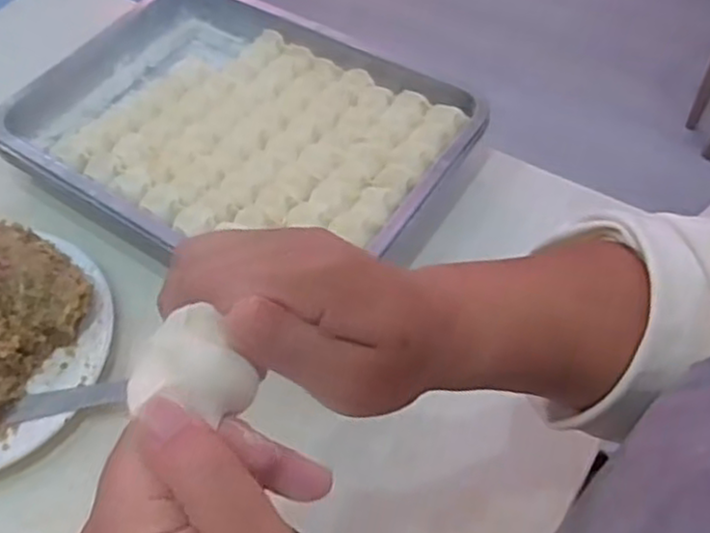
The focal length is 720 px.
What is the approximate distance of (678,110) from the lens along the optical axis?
5.544 feet

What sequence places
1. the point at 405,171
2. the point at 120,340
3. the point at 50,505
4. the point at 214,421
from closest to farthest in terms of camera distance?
1. the point at 214,421
2. the point at 50,505
3. the point at 120,340
4. the point at 405,171

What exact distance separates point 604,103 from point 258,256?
1603 millimetres

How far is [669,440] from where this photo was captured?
10.88 inches

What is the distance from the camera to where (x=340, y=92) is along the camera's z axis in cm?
65.6

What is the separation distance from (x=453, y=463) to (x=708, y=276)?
0.791ft

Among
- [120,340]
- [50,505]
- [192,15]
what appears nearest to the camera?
[50,505]

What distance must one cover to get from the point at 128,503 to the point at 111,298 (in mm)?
412

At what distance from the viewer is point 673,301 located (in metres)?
0.325

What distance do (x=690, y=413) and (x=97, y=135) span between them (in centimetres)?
53.3

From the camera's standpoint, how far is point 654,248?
336mm

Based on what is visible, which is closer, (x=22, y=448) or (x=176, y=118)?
(x=22, y=448)

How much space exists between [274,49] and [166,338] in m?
0.517

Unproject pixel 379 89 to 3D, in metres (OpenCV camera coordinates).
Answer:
(0.020, -0.164, 0.658)

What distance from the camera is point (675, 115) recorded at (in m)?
1.683

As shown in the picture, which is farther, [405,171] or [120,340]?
[405,171]

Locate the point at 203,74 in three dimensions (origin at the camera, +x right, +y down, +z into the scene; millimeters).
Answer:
(-148, -184, 670)

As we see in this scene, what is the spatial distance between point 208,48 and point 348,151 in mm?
230

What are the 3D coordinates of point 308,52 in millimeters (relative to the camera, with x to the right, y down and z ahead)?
(-48, -206, 682)

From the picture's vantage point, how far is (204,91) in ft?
2.169

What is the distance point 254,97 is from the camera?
0.660m

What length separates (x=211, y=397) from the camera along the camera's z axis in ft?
0.707

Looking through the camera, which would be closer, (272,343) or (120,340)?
(272,343)
